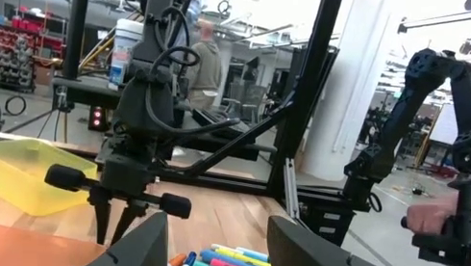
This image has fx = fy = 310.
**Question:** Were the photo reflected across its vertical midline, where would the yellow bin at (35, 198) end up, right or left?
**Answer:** right

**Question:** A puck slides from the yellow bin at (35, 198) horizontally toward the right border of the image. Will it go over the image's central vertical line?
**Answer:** yes

